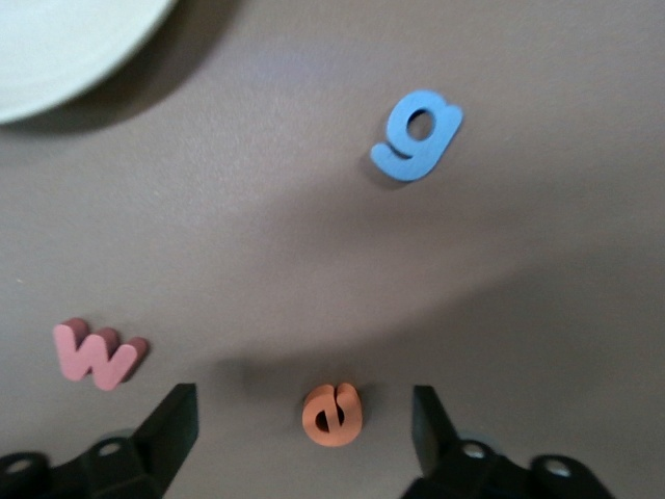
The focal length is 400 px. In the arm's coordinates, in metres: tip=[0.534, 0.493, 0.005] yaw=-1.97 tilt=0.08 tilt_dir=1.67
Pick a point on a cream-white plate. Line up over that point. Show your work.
Cream-white plate: at (60, 46)
Where the gripper would land: (310, 391)
Offset right in the picture ≈ -0.087 m
Offset up in the picture ≈ 0.136 m
Picture right, in the arm's axes = (cos(yaw), sin(yaw)) = (cos(-1.97), sin(-1.97)) = (-0.389, -0.921)
Picture up, in the arm's axes = (-sin(yaw), cos(yaw)) = (0.921, -0.389)
Move = offset right * picture right + offset up * picture up = -0.087 * (-0.389, -0.921) + 0.136 * (0.921, -0.389) = (0.159, 0.027) m
Goal = tip + move = (0.534, 0.493) + (0.159, 0.027) = (0.693, 0.520) m
Distance to move = sqrt(0.159^2 + 0.027^2) = 0.161 m
Already lined up (within 0.02 m)? 0.161 >= 0.02, so no
